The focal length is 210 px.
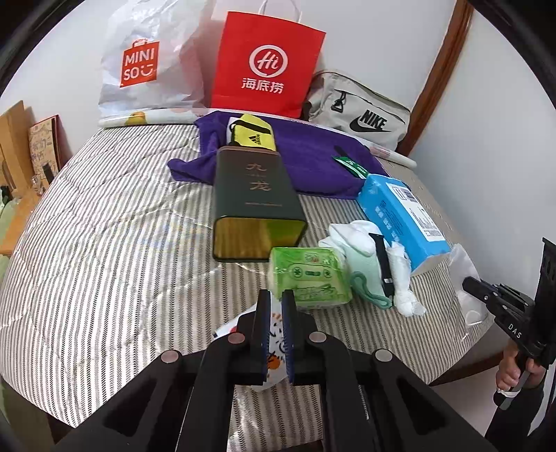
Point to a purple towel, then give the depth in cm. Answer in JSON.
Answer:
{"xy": [306, 153], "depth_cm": 39.2}

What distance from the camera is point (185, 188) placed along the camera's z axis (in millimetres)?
256

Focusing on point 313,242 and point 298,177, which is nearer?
point 313,242

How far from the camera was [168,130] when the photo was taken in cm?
35.2

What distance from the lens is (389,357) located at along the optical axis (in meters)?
0.060

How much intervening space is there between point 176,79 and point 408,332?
574 mm

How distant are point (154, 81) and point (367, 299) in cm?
50.6

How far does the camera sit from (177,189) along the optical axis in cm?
25.4

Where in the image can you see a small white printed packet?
(271,365)

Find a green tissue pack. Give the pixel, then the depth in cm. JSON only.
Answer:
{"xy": [309, 277], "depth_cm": 18.5}

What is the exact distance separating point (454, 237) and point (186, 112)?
2.238 ft

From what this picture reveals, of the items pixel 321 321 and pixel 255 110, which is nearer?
pixel 321 321

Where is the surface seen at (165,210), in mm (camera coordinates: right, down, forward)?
(-128, -36, 227)

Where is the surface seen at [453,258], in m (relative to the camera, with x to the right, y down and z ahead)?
(0.203, 0.020, 0.179)

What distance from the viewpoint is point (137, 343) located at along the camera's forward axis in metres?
0.133

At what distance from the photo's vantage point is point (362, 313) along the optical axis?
0.206 meters

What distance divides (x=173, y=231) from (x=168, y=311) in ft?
0.297

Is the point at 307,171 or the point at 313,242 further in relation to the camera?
the point at 307,171

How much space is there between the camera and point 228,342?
0.239 feet

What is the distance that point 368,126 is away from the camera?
1.579 ft
